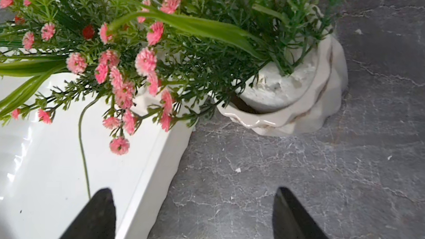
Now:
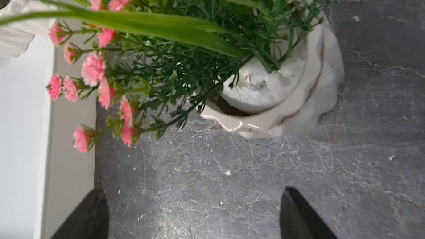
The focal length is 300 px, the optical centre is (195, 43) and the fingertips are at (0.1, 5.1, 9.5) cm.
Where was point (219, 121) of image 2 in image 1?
[238, 117]
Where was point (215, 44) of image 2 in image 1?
[245, 46]
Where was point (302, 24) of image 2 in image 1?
[314, 33]
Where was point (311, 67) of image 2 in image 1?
[321, 72]
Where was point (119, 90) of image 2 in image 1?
[164, 82]
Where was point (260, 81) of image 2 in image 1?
[274, 83]
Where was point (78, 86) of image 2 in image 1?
[126, 76]
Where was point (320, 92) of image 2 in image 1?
[328, 95]
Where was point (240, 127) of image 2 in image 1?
[257, 124]
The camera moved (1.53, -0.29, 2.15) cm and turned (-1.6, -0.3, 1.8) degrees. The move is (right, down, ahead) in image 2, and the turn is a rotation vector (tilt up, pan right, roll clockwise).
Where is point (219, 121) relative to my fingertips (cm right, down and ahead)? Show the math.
Match in image 1: (238, 117)
Lens distortion: small
With the camera's turn undone = (238, 117) rotated by (1.6, 0.3, -1.8) degrees = (241, 107)
Parallax in x = 241 - 219 = 22 px
Pixels from centre = 241 - 195 = 46 px
Depth = (focal length * move right - pixels from centre * move ahead) / parallax = (300 * 1.53 - 46 * 2.15) / 22 = (459 - 98.9) / 22 = 360.1 / 22 = 16.4 cm
Right of the camera ~ 1.3 cm
Down from the camera ~ 4.0 cm
Offset = (right, down, depth) - fingertips = (1.3, 4.0, 16.4) - (0.1, 5.1, 9.5) = (1.2, -1.1, 6.9) cm
Would closing now pinch that exact spot? no
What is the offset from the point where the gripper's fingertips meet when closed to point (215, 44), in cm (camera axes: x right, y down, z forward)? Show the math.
Match in image 1: (245, 46)
Lens distortion: small
With the camera's turn undone = (245, 46) rotated by (1.6, 0.3, -1.8) degrees = (247, 36)
Parallax in x = 247 - 215 = 32 px
Pixels from centre = 247 - 195 = 52 px
Depth = (focal length * move right - pixels from centre * move ahead) / parallax = (300 * 1.53 - 52 * 2.15) / 32 = (459 - 111.8) / 32 = 347.2 / 32 = 10.8 cm
Right of the camera = (x - centre x) * depth / focal length = (215 - 195) * 10.8 / 300 = 0.7 cm
Down from the camera = (y - centre y) * depth / focal length = (44 - 43) * 10.8 / 300 = 0.0 cm
Offset = (right, down, depth) - fingertips = (0.7, 0.0, 10.8) - (0.1, 5.1, 9.5) = (0.6, -5.1, 1.3) cm
Would closing now pinch that exact spot? no
